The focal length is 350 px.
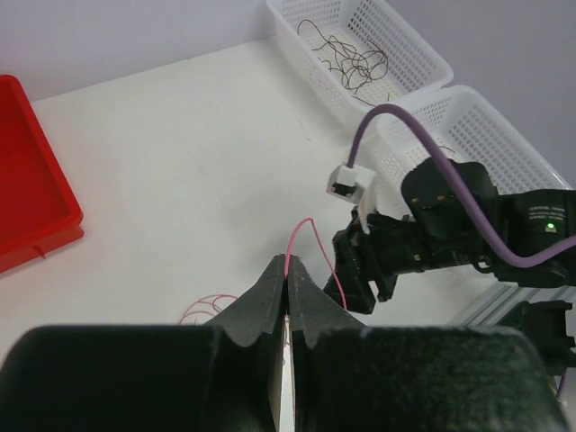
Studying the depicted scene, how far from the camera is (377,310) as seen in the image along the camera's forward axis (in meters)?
0.565

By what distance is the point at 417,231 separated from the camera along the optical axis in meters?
0.351

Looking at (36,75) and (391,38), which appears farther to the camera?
(391,38)

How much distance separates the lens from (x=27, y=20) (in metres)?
0.516

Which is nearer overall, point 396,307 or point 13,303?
point 13,303

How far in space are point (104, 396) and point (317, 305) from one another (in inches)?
2.57

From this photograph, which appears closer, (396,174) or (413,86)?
(396,174)

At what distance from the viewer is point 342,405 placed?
0.094ft

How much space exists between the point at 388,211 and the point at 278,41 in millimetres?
450

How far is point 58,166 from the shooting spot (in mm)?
489

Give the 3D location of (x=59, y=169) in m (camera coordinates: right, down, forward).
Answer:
(-0.321, -0.073, 0.488)

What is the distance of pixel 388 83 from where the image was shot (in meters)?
0.799

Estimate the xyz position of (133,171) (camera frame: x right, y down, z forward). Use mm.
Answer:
(-264, -85, 593)

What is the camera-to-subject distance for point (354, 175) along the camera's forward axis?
374mm

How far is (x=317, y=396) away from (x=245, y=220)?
0.554m

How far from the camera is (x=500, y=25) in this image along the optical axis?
0.654m

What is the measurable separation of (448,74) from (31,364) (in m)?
0.823
